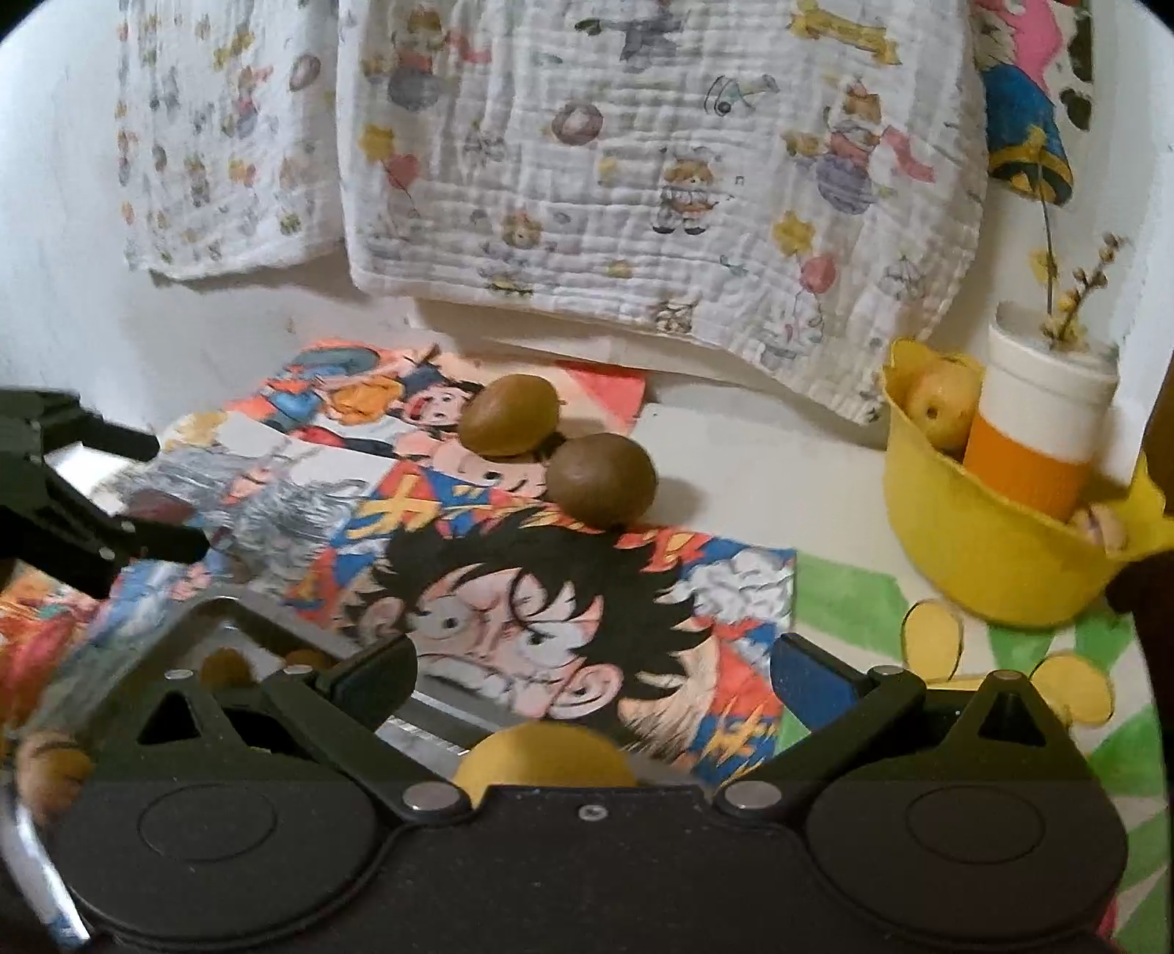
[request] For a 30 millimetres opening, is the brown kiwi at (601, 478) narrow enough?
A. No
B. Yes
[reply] A
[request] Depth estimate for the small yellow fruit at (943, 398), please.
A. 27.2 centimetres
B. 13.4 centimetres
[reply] A
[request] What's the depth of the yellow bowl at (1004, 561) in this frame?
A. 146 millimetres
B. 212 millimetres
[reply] B
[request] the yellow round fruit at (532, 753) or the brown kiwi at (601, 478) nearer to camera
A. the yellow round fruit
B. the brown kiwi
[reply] A
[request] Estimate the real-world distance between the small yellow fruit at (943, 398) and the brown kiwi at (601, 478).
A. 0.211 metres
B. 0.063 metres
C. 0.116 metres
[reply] A
